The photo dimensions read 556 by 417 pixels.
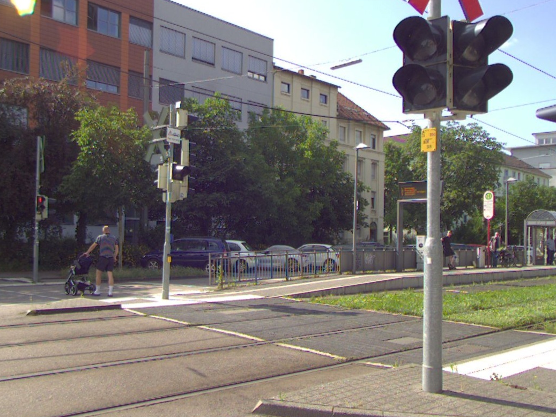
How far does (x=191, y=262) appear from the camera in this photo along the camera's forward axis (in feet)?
77.6

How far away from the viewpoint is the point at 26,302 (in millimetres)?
10028

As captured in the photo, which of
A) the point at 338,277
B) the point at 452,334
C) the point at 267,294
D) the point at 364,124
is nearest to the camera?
the point at 452,334

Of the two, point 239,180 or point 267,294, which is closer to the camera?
point 267,294

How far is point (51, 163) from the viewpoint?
73.3 feet

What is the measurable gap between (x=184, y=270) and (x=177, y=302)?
11261 mm

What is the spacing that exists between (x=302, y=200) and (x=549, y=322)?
85.1ft

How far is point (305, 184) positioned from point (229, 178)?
22.8 feet

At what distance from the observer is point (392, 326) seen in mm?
8943

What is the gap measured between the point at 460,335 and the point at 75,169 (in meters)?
16.3

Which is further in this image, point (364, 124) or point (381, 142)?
point (381, 142)

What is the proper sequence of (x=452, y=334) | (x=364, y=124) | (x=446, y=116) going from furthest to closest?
(x=364, y=124) → (x=452, y=334) → (x=446, y=116)

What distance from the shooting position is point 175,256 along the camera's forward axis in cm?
2365

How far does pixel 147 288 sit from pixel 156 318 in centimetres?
544

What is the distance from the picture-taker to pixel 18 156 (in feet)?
70.1

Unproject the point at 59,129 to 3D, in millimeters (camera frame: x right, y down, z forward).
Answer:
(-9699, -3350, 22666)

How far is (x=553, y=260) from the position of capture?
3293 cm

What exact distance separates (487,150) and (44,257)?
42.1 metres

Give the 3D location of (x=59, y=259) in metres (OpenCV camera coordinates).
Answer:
(-10.28, 2.29, 23.81)

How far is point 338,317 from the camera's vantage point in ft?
31.6

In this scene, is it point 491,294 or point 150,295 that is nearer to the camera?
point 150,295

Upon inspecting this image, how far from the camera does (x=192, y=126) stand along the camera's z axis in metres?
29.9

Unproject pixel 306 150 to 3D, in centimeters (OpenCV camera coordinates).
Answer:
(176, -352, 3425)
